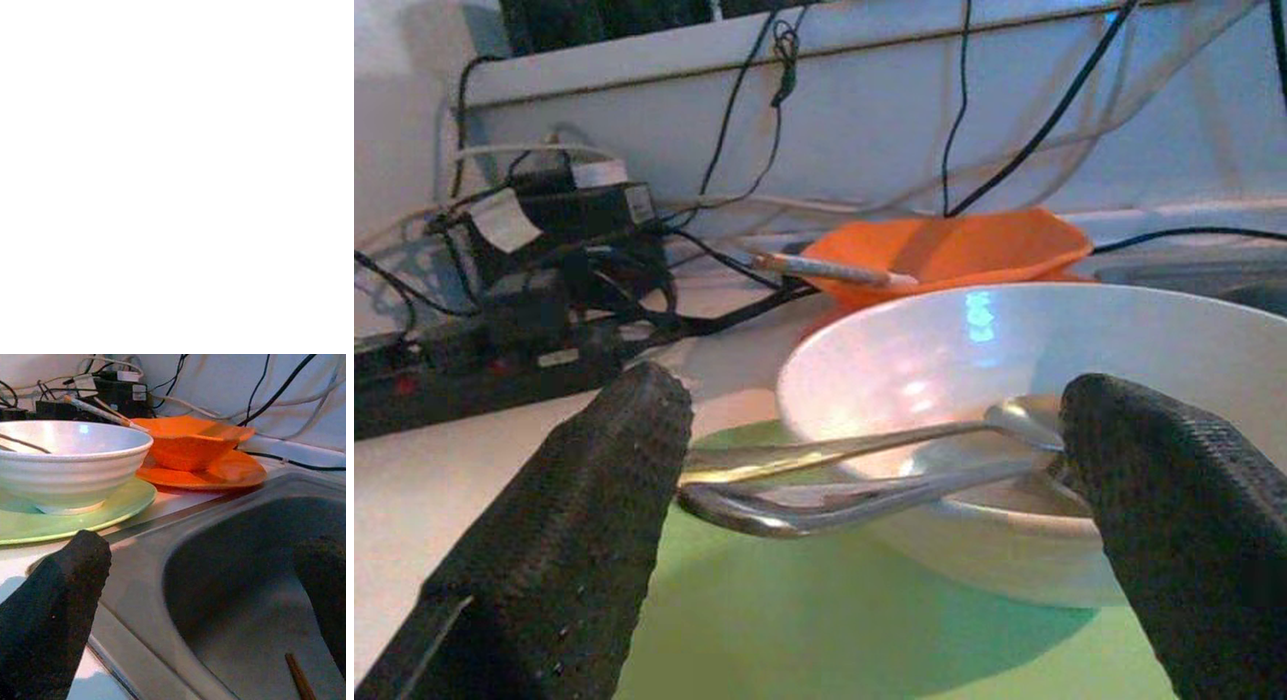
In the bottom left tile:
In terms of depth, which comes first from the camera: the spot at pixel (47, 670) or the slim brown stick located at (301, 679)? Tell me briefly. Closer: the spot at pixel (47, 670)
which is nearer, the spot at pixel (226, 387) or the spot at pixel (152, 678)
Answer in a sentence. I'd say the spot at pixel (152, 678).
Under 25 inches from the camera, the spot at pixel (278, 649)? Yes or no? Yes.
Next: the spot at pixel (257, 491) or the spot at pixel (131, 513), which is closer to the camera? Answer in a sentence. The nearer one is the spot at pixel (131, 513).
